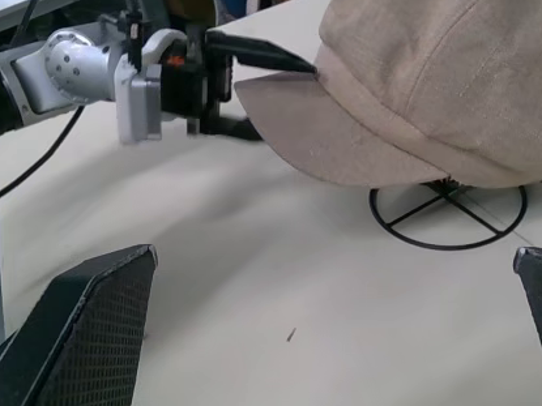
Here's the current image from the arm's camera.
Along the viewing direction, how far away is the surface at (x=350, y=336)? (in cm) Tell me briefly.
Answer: Its depth is about 33.1 centimetres.
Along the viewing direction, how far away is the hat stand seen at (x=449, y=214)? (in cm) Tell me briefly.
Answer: Its depth is about 39.9 centimetres.
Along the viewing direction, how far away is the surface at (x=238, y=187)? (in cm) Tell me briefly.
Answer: Its depth is about 46.8 centimetres.
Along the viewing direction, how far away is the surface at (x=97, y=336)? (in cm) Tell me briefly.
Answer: Its depth is about 7.1 centimetres.
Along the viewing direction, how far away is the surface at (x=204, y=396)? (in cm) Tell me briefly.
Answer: Its depth is about 31.4 centimetres.
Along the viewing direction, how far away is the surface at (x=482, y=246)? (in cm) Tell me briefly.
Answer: Its depth is about 36.9 centimetres.
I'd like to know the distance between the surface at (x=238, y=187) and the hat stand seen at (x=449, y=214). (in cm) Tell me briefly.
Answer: I'd say 18.3 centimetres.
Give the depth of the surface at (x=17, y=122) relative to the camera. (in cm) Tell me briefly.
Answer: About 38.8 centimetres.
